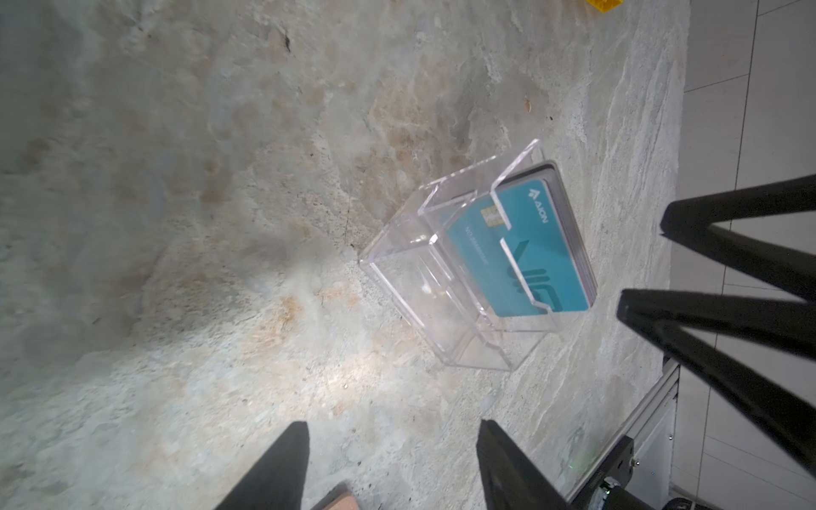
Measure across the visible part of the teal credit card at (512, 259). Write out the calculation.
Real span ≈ 5.4 cm
Edge pixels: (472, 274), (565, 240)
Span in the image = √((565 - 472)² + (274 - 240)²) = 99 px
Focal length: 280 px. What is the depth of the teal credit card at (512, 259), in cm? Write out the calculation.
Depth = focal length · real span / span in the image = 280 · 5.4 / 99 = 15.3 cm
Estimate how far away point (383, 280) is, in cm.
17.3
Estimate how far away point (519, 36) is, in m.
0.212
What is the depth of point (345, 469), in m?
0.173
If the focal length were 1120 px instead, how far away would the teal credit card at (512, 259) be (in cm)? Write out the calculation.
Depth = focal length · real span / span in the image = 1120 · 5.4 / 99 = 61.1 cm
